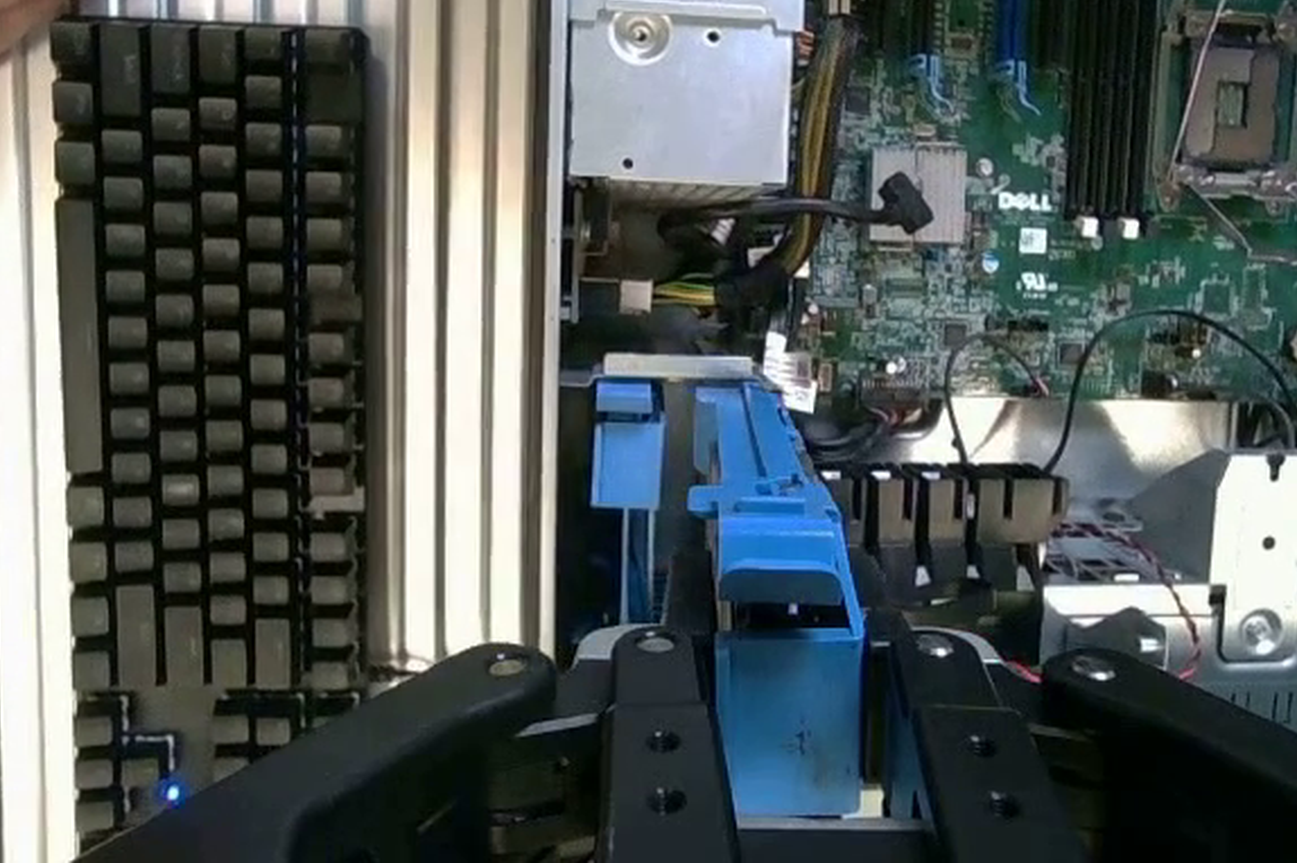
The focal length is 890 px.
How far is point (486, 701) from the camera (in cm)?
9.5
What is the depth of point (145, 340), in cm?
36.7
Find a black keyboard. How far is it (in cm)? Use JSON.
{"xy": [211, 150], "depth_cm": 36.2}
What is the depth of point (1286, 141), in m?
0.428
